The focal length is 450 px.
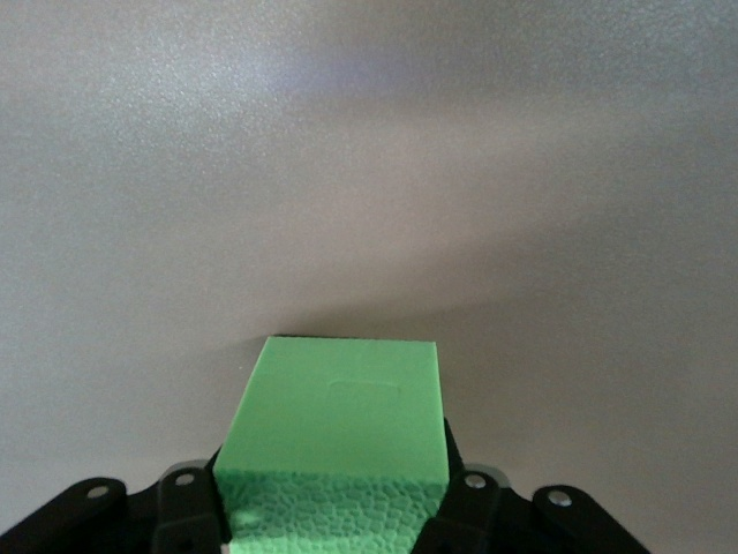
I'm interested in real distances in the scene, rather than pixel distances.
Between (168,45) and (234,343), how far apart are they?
97 mm

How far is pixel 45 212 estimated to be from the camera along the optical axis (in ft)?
0.48

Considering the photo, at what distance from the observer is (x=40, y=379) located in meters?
0.18

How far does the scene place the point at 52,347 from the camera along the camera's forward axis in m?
0.17

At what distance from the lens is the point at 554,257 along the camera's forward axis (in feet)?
0.46

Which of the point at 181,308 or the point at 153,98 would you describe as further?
the point at 181,308

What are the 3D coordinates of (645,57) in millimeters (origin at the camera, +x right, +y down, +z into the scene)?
(71, -58, 115)

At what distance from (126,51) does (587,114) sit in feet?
0.42

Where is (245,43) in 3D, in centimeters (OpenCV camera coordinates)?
(-3.5, -6.5, 12.0)

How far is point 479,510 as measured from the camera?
10.0cm

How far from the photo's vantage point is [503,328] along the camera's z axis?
15.3cm

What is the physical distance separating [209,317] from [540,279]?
0.11 meters

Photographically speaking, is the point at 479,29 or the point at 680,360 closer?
the point at 479,29

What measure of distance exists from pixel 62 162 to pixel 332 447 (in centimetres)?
12.0

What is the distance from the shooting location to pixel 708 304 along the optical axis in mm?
143

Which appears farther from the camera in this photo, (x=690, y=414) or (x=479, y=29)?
(x=690, y=414)

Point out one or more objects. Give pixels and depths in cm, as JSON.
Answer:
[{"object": "green block", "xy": [336, 427], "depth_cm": 12.2}]

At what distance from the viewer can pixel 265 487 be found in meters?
0.11
